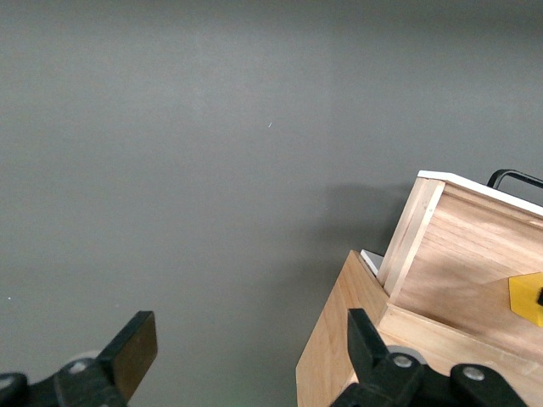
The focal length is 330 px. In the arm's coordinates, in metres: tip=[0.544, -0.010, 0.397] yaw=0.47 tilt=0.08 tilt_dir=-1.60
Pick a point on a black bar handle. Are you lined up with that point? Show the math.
Black bar handle: pixel (501, 174)
Where the gripper would land: (277, 205)
Offset right in the image ≈ 0.275 m
Offset up in the image ≈ 0.059 m
Image right, in the arm's axes = (cos(yaw), sin(yaw)) = (cos(0.47), sin(0.47)) = (0.892, 0.453)
Image up, in the arm's axes = (-sin(yaw), cos(yaw)) = (-0.453, 0.892)
Move = offset right * image right + offset up * image up = 0.275 * (0.892, 0.453) + 0.059 * (-0.453, 0.892) = (0.219, 0.177) m
New position = tip + move = (0.544, -0.010) + (0.219, 0.177) = (0.763, 0.167) m
Distance to move = sqrt(0.219^2 + 0.177^2) = 0.282 m
Lined up (within 0.02 m)? 0.282 >= 0.02, so no
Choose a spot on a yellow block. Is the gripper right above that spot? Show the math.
Yellow block: pixel (524, 287)
Where the gripper would land: (277, 205)
Offset right in the image ≈ 0.318 m
Offset up in the image ≈ -0.087 m
Image right, in the arm's axes = (cos(yaw), sin(yaw)) = (cos(0.47), sin(0.47)) = (0.892, 0.453)
Image up, in the arm's axes = (-sin(yaw), cos(yaw)) = (-0.453, 0.892)
Move = offset right * image right + offset up * image up = 0.318 * (0.892, 0.453) + (-0.087) * (-0.453, 0.892) = (0.323, 0.066) m
New position = tip + move = (0.544, -0.010) + (0.323, 0.066) = (0.867, 0.056) m
Distance to move = sqrt(0.323^2 + 0.066^2) = 0.330 m
Lined up (within 0.02 m)? 0.330 >= 0.02, so no
